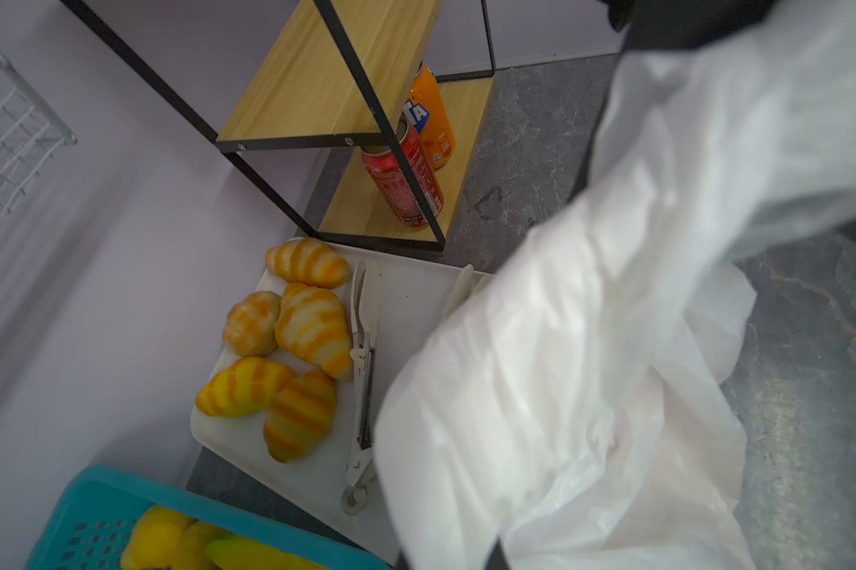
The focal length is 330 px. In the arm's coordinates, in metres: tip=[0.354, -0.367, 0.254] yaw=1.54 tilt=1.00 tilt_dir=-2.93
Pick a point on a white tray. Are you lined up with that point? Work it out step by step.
White tray: at (308, 481)
Spot straight below the gripper: (531, 480)
Gap right in the picture ~ -0.224 m
Gap up in the picture ~ 0.000 m
Picture right, in the arm's axes = (cos(yaw), sin(yaw)) = (cos(1.54), sin(1.54)) = (0.031, 1.000)
Picture up, in the arm's axes = (-sin(yaw), cos(yaw)) = (-1.000, 0.031)
Move = gap right * picture right + gap up * picture up = -0.224 * (0.031, 1.000) + 0.000 * (-1.000, 0.031) = (-0.007, -0.224) m
Goal = tip + move = (0.354, -0.367) + (-0.007, -0.224) = (0.347, -0.591) m
Distance to move = sqrt((-0.007)**2 + (-0.224)**2) = 0.224 m
Lined up (within 0.02 m)? 0.224 >= 0.02, so no
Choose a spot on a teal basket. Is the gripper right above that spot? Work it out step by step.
Teal basket: at (104, 501)
Spot straight below the gripper: (531, 480)
Gap right in the picture ~ -0.393 m
Gap up in the picture ~ -0.015 m
Picture right, in the arm's axes = (cos(yaw), sin(yaw)) = (cos(1.54), sin(1.54)) = (0.031, 1.000)
Picture up, in the arm's axes = (-sin(yaw), cos(yaw)) = (-1.000, 0.031)
Move = gap right * picture right + gap up * picture up = -0.393 * (0.031, 1.000) + (-0.015) * (-1.000, 0.031) = (0.003, -0.393) m
Goal = tip + move = (0.354, -0.367) + (0.003, -0.393) = (0.357, -0.760) m
Distance to move = sqrt(0.003**2 + (-0.393)**2) = 0.393 m
Lined up (within 0.02 m)? 0.393 >= 0.02, so no
